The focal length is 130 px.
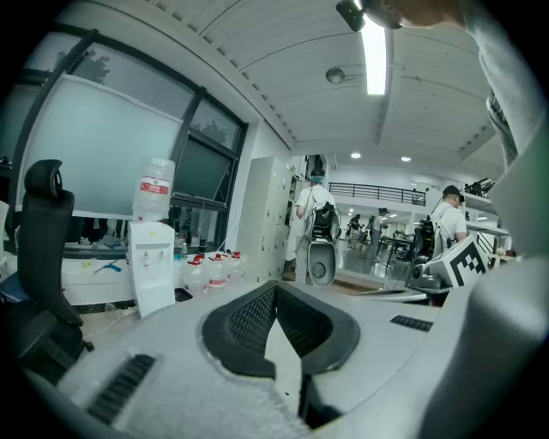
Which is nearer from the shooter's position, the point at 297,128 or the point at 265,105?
the point at 265,105

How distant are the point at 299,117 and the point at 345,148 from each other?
1.15m

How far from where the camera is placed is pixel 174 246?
1.48 m

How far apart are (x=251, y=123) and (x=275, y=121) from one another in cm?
48.3

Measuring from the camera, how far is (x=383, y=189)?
629.3cm

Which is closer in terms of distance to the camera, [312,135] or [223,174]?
[223,174]

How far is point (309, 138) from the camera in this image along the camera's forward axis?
2.67 metres

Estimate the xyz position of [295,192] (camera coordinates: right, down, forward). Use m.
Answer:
(0.373, -0.449, 2.338)

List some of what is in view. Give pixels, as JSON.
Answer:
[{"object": "dispenser", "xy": [151, 267]}]

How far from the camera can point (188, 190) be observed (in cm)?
149.7

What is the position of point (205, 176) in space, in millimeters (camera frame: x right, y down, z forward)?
(-992, -580, 1671)

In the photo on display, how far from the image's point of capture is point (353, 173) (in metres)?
7.06

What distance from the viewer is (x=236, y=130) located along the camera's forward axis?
78.47 inches

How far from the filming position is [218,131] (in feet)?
5.58

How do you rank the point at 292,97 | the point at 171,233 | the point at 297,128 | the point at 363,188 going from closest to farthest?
the point at 171,233 → the point at 292,97 → the point at 297,128 → the point at 363,188

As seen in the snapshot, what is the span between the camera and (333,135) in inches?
92.10

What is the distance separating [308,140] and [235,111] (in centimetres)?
176.9

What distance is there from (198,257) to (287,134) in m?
2.85
